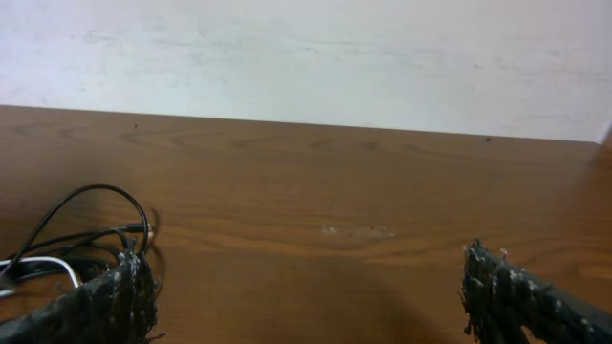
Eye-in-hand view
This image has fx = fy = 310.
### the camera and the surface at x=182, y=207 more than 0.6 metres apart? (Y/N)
N.

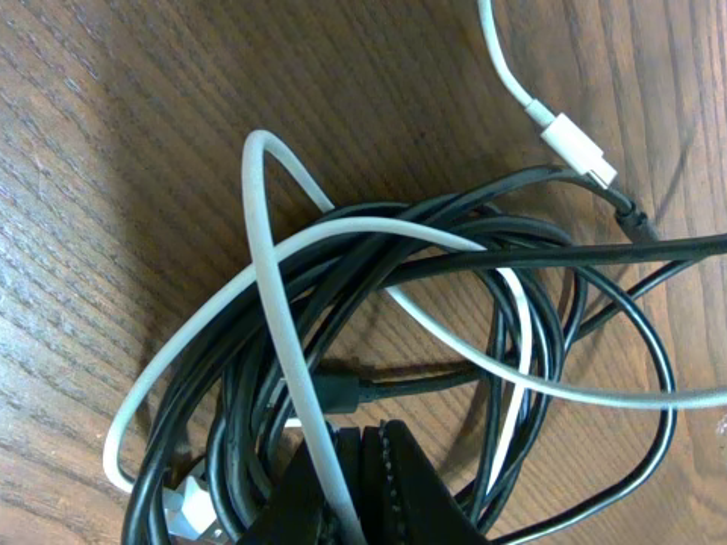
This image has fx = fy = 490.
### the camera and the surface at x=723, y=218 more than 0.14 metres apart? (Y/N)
Y.

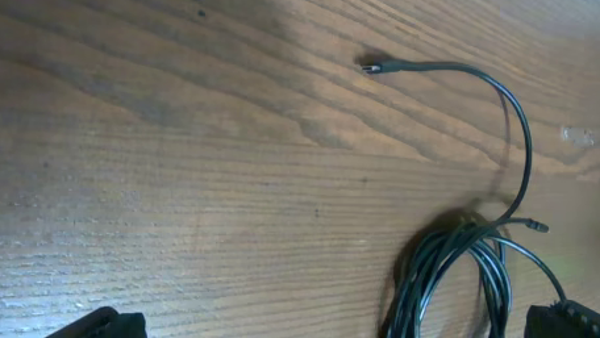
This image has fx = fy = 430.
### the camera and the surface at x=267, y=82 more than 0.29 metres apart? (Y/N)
N.

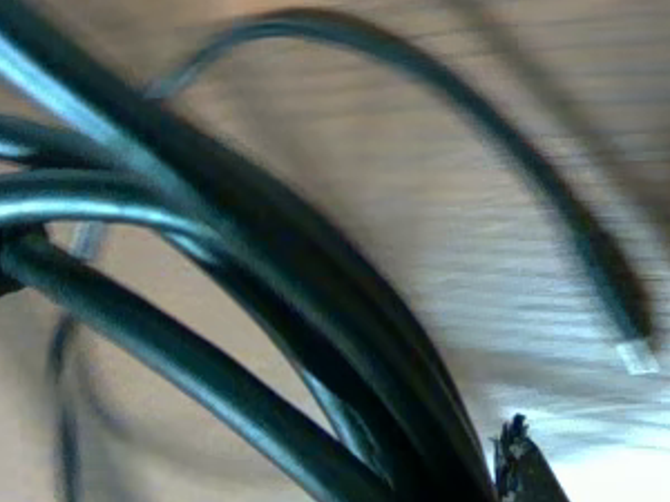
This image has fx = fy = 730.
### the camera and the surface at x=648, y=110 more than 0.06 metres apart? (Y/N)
Y.

